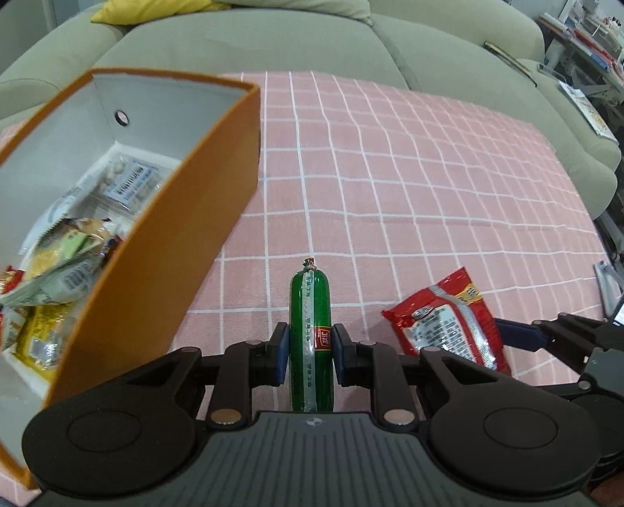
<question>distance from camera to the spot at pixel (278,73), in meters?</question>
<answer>0.416</answer>
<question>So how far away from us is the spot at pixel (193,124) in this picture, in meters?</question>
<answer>0.242</answer>
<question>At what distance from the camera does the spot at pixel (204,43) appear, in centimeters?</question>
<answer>45.0</answer>
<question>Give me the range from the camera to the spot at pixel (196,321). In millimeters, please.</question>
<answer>215</answer>
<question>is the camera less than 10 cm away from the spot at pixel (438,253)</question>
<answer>no</answer>
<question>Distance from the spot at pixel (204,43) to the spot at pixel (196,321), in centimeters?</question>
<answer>54.3</answer>
